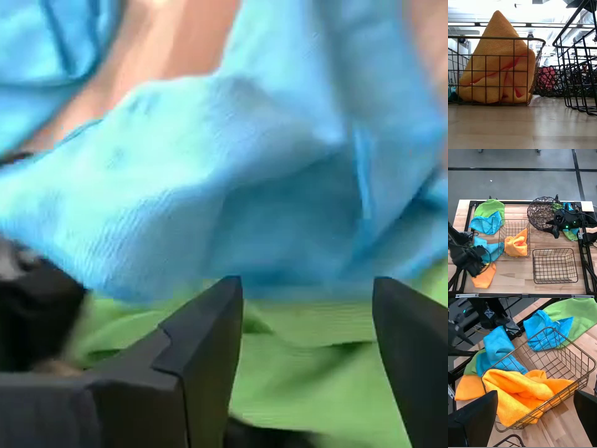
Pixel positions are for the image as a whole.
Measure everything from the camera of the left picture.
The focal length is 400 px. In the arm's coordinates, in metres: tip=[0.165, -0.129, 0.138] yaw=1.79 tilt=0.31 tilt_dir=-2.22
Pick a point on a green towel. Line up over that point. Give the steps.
Green towel: at (303, 335)
Going straight down, the gripper lands at: (332, 249)
Error right in the image ≈ -0.015 m
Error up in the image ≈ -0.043 m
Image right, in the arm's axes = (cos(yaw), sin(yaw)) = (cos(1.79), sin(1.79)) = (-0.217, 0.976)
Image up, in the arm's axes = (-sin(yaw), cos(yaw)) = (-0.976, -0.217)
Move = error right × image right + error up × image up = -0.015 × (-0.217, 0.976) + (-0.043) × (-0.976, -0.217) = (0.045, -0.005) m
Target = tip + move = (0.165, -0.129) + (0.045, -0.005) = (0.210, -0.134) m
Distance to move = √(0.045² + (-0.005)²) = 0.045 m
Lined up to begin with (within 0.02 m)? 0.045 ≥ 0.02, so no
